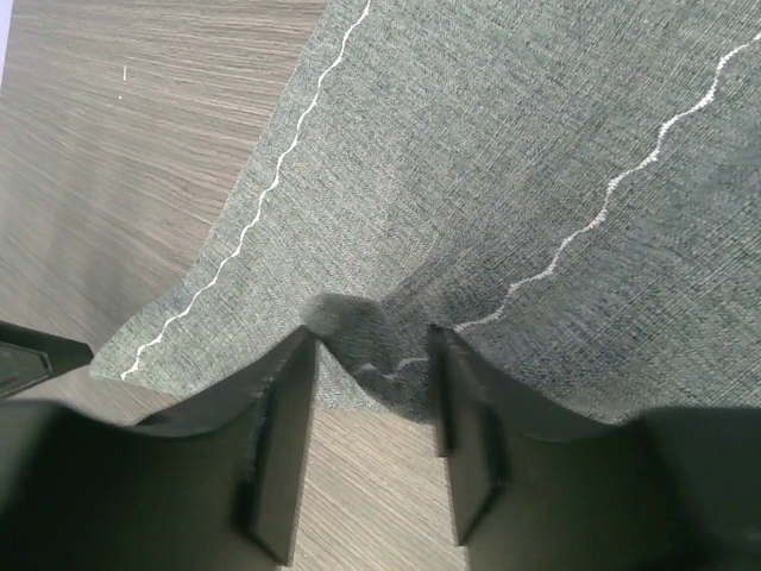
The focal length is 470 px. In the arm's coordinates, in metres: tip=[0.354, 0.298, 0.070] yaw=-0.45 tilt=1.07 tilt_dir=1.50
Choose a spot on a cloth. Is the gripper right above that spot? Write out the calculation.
Cloth: at (529, 175)
Going straight down, the gripper lands at: (445, 337)
Offset right in the picture: about 0.037 m
Offset up in the picture: about 0.061 m
Picture right, in the arm's axes = (cos(yaw), sin(yaw)) = (cos(-0.45), sin(-0.45)) = (0.900, -0.435)
Picture up, in the arm's axes = (-sin(yaw), cos(yaw)) = (0.435, 0.900)
Move = offset right * picture right + offset up * picture up = 0.037 * (0.900, -0.435) + 0.061 * (0.435, 0.900) = (0.060, 0.039) m
Goal = tip + move = (0.354, 0.298) + (0.060, 0.039) = (0.414, 0.337) m
Length of the move = sqrt(0.060^2 + 0.039^2) = 0.072 m
Lined up (within 0.02 m)? 0.072 >= 0.02, so no
